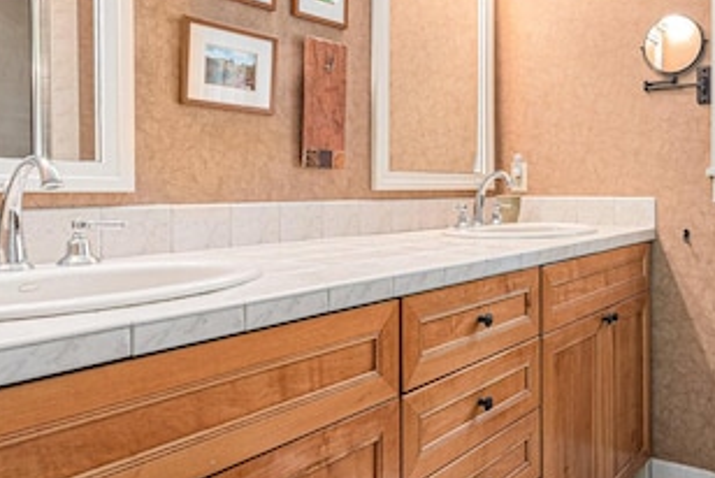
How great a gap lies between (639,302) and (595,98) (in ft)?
2.35

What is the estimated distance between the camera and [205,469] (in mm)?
913

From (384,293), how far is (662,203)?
1.39 metres

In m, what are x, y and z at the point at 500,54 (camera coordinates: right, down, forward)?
(0.55, -0.70, 2.49)

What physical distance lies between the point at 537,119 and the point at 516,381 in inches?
48.4

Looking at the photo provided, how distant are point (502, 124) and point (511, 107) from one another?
2.9 inches

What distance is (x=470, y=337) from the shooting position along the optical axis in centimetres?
135

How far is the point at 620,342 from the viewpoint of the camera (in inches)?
77.2

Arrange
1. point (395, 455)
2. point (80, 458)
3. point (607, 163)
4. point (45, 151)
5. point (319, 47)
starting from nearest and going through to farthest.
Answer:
point (80, 458), point (395, 455), point (45, 151), point (319, 47), point (607, 163)

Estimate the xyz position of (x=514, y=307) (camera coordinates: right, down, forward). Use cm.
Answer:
(35, 15, 147)

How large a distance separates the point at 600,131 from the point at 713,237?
0.52 m

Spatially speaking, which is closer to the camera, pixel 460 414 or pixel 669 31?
pixel 460 414

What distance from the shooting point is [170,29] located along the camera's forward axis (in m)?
1.56

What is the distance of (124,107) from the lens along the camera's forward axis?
58.5 inches

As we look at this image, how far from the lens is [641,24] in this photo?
212cm

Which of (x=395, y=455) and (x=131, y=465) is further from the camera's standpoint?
(x=395, y=455)

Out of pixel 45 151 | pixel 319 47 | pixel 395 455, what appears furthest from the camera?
pixel 319 47

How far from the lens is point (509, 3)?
2444 mm

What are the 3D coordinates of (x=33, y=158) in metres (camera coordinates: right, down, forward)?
(-0.51, -0.14, 1.22)

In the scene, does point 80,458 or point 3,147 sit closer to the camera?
point 80,458

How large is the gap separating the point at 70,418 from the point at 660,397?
1.94 meters

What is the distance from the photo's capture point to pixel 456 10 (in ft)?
7.56

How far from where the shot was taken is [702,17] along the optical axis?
1.98 meters
